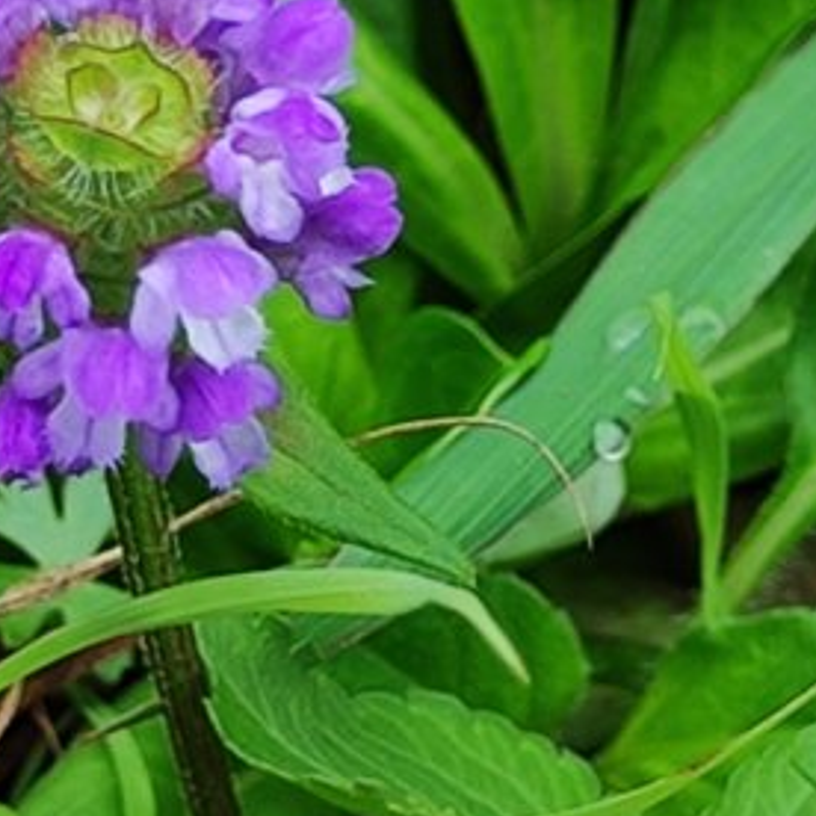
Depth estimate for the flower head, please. Somewhere near 9.0 inches.
